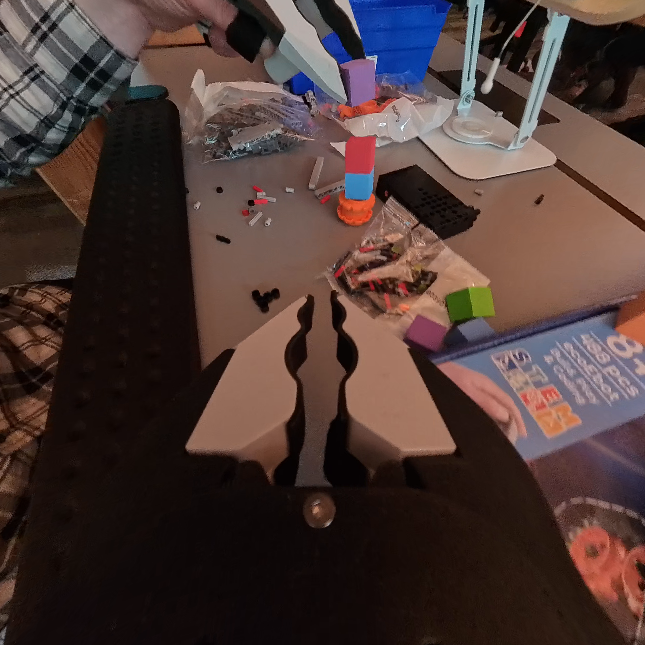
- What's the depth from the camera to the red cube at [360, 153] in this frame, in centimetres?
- 25.4 centimetres
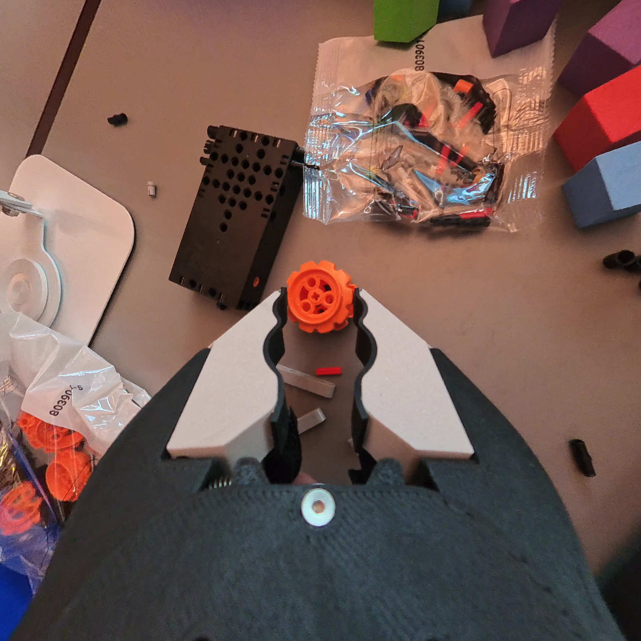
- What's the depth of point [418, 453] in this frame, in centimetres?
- 6.2 centimetres
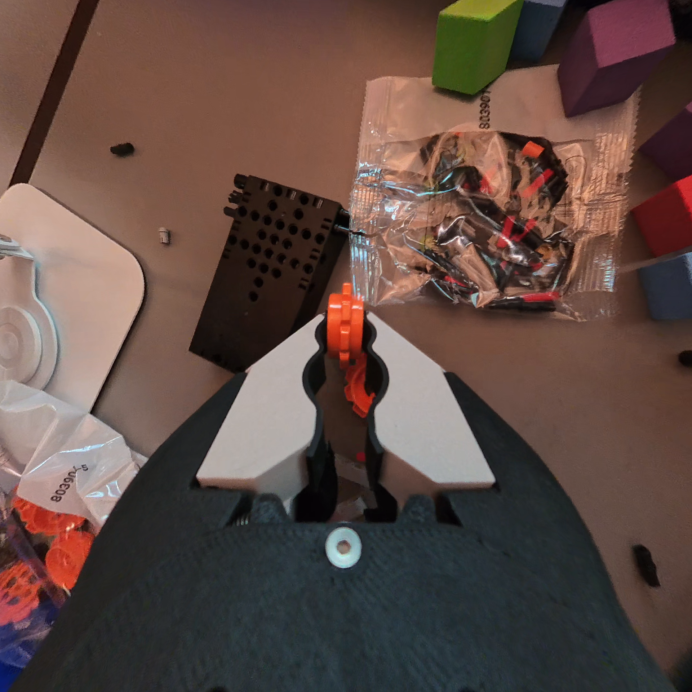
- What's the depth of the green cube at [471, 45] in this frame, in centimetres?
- 12.4 centimetres
